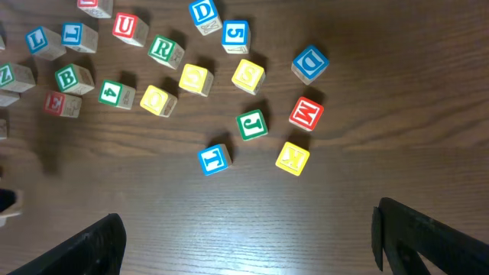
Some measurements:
**need width of the yellow block seen at 294,156**
3.0 centimeters

**need width of the green-R wooden cube seen at 166,53**
4.0 centimeters

**need width of the blue-lettered cube seen at 215,159**
3.6 centimeters

**How far off is the blue-lettered cube seen at 215,159 from whoever took this picture?**
29.6 centimeters

**Let me know the depth of the yellow block seen at 294,156.**
28.2 centimeters

**What depth does the camera see the green-R wooden cube seen at 166,53 at?**
30.7 centimeters

